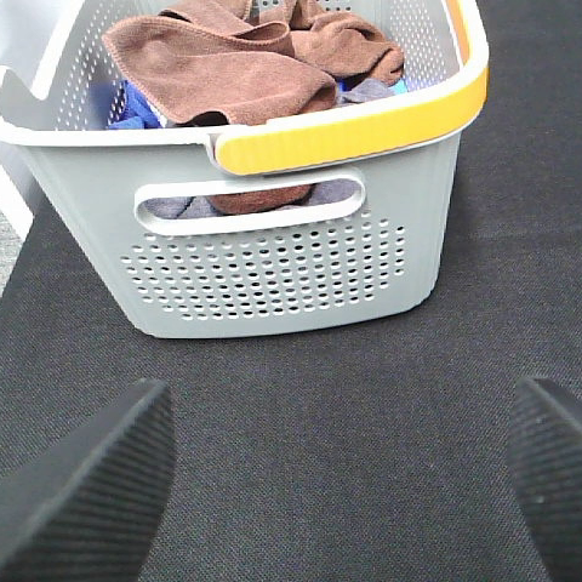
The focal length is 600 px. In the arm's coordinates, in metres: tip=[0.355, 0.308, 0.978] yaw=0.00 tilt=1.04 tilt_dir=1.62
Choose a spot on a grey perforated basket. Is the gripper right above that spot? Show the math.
Grey perforated basket: pixel (295, 260)
Spot straight below the gripper: below the image
Offset right in the image ≈ -0.037 m
Offset up in the image ≈ 0.176 m
Image right, in the arm's axes = (cos(yaw), sin(yaw)) = (cos(0.00), sin(0.00)) = (1.000, 0.000)
Image up, in the arm's axes = (-sin(yaw), cos(yaw)) = (0.000, 1.000)
Move = offset right · image right + offset up · image up = -0.037 · (1.000, 0.000) + 0.176 · (0.000, 1.000) = (-0.037, 0.176) m
Goal = tip + move = (0.355, 0.308) + (-0.037, 0.176) = (0.318, 0.484) m
Length of the move = √((-0.037)² + 0.176²) = 0.180 m
Lined up (within 0.02 m)? 0.180 ≥ 0.02, so no
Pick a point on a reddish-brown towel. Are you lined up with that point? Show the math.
Reddish-brown towel: pixel (227, 67)
Spot straight below the gripper: below the image
Offset right in the image ≈ -0.093 m
Offset up in the image ≈ 0.342 m
Image right, in the arm's axes = (cos(yaw), sin(yaw)) = (cos(0.00), sin(0.00)) = (1.000, 0.000)
Image up, in the arm's axes = (-sin(yaw), cos(yaw)) = (0.000, 1.000)
Move = offset right · image right + offset up · image up = -0.093 · (1.000, 0.000) + 0.342 · (0.000, 1.000) = (-0.093, 0.342) m
Goal = tip + move = (0.355, 0.308) + (-0.093, 0.342) = (0.262, 0.650) m
Length of the move = √((-0.093)² + 0.342²) = 0.354 m
Lined up (within 0.02 m)? 0.354 ≥ 0.02, so no
